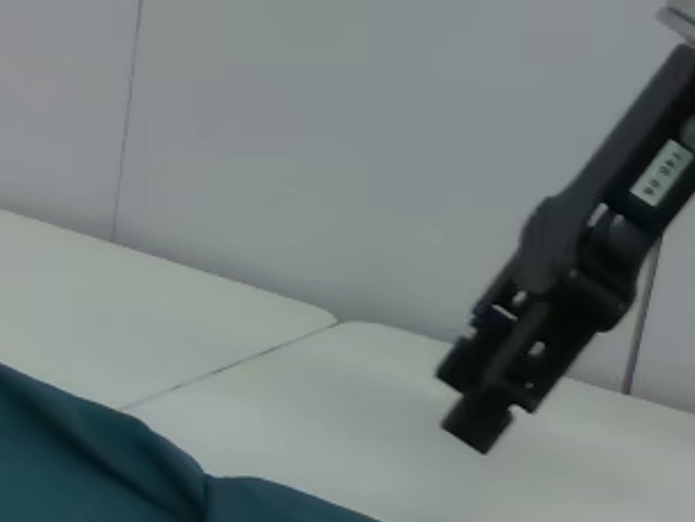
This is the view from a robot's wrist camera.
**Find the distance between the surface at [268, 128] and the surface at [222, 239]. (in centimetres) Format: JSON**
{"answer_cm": 8.8}

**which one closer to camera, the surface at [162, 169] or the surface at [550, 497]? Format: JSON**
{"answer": "surface at [550, 497]"}

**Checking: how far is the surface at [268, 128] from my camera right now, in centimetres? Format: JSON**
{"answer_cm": 97.1}

